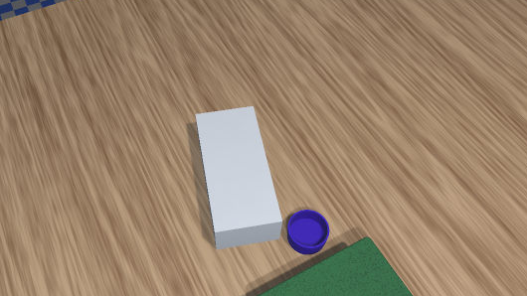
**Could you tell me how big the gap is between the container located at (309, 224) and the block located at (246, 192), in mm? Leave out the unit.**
6

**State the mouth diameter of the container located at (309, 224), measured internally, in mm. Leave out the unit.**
30

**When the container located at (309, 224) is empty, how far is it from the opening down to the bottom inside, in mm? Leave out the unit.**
12

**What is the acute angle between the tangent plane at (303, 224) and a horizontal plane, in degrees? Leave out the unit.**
1

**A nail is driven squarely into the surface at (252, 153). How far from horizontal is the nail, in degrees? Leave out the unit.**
90

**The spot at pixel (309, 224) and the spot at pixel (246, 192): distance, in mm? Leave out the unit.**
62

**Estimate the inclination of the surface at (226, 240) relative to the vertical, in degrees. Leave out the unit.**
0

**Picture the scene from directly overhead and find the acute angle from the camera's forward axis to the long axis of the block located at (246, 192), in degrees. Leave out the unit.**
16

